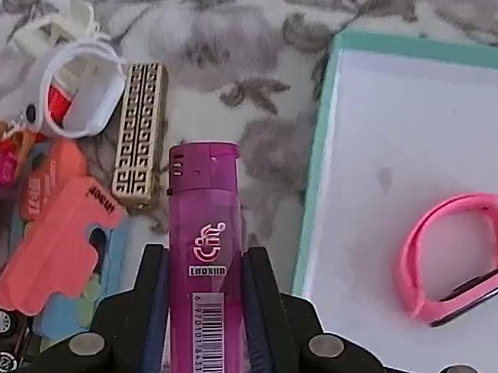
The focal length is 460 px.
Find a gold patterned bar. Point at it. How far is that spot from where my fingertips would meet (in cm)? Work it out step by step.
Where the fingertips would meet: pixel (203, 264), depth ≈ 12.9 cm
Gold patterned bar: pixel (141, 159), depth ≈ 22.7 cm
Ahead = object depth - fingertip depth = 22.7 - 12.9 = 9.8 cm
Right of the fingertips ≈ -3.1 cm
Down from the fingertips ≈ -2.7 cm
Distance = sqrt(ahead^2 + right^2 + down^2) = sqrt(9.8^2 + (-3.1)^2 + (-2.7)^2) = 10.6 cm
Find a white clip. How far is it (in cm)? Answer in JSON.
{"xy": [80, 16], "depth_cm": 26.9}
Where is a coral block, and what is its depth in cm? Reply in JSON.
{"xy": [56, 248], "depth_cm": 18.1}
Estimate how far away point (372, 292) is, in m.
0.19
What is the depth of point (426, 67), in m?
0.22
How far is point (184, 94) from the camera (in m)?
0.26
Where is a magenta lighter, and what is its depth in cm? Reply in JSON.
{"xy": [205, 284], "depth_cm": 11.6}
